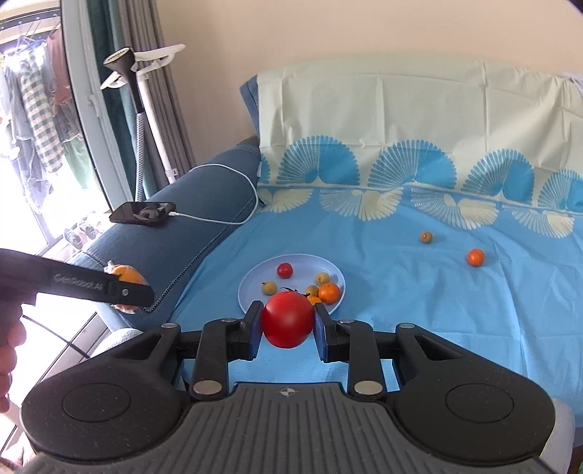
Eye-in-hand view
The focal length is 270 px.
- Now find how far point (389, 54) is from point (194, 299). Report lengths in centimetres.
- approximately 81.2 cm
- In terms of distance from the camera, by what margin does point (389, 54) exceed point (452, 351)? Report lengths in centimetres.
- approximately 53.1 cm
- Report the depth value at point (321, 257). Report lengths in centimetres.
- approximately 58.6 cm
